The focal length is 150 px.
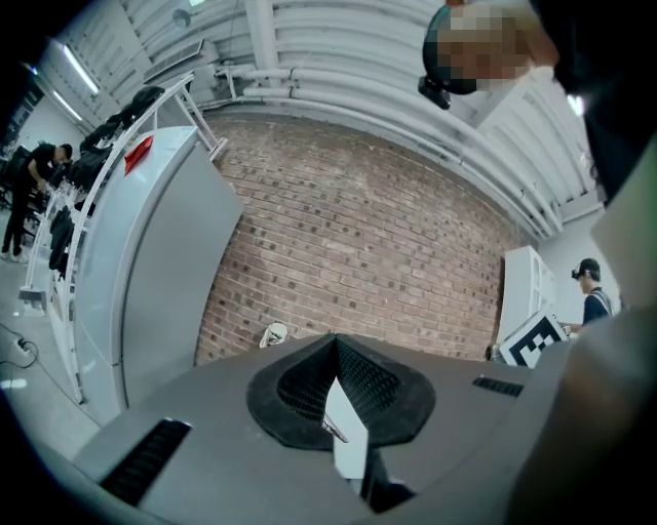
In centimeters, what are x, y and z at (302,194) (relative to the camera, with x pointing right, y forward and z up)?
(-19.6, 93.1, 42.0)

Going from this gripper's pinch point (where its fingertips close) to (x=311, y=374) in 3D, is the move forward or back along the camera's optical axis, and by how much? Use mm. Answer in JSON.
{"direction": "back", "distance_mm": 31}

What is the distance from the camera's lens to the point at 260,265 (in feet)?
2.73

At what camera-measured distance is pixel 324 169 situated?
984 millimetres

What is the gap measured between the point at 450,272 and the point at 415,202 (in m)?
0.56

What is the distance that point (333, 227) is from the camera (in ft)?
2.98

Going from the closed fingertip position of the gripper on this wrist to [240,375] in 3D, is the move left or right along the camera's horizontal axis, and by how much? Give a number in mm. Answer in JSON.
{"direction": "left", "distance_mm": 50}

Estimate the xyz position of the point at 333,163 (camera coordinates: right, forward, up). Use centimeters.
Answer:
(-0.1, 100.1, 69.1)

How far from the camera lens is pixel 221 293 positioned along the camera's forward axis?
0.78 m

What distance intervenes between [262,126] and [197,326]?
158.1 centimetres

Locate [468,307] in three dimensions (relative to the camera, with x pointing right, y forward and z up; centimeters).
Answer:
(99.7, 90.6, -34.7)

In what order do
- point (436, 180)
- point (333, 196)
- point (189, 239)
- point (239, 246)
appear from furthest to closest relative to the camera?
point (436, 180) > point (333, 196) > point (239, 246) > point (189, 239)

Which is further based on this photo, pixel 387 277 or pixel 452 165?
pixel 452 165

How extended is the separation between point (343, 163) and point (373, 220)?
488 millimetres

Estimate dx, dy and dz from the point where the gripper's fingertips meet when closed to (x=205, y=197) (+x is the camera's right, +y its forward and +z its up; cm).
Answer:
(-52.7, 39.3, 31.1)

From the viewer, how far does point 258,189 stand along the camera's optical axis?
0.91m

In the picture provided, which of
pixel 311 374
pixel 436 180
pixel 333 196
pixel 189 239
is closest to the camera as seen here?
pixel 311 374

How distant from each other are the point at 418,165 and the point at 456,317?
48.24 inches

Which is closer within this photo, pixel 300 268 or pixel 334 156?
pixel 300 268

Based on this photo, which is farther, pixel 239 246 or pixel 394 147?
pixel 394 147

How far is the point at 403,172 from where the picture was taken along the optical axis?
105.3cm

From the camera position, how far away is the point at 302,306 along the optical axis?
813 mm

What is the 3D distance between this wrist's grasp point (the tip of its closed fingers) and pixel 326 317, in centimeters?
75.2

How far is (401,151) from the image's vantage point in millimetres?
1107

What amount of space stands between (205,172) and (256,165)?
0.61 m

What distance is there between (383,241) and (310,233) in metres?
0.44

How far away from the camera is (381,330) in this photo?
0.83 metres
